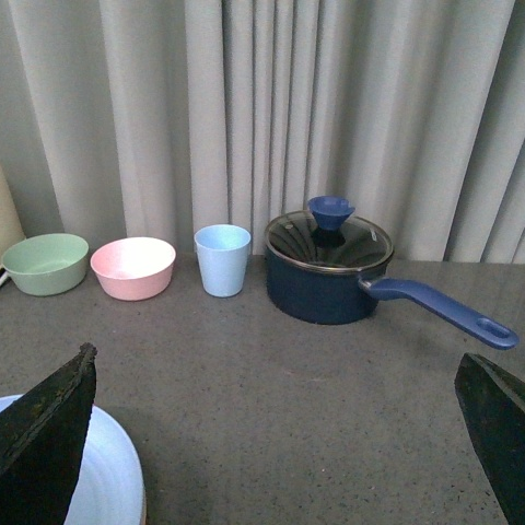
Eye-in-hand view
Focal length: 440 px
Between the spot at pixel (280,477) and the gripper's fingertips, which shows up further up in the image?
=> In the image, the gripper's fingertips appear further up.
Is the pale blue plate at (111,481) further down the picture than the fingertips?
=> Yes.
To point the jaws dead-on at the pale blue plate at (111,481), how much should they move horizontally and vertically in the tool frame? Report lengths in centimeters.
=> You'd move 10.6cm left and 24.3cm down.
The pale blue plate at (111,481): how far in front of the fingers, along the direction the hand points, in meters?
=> 0.132m ahead.
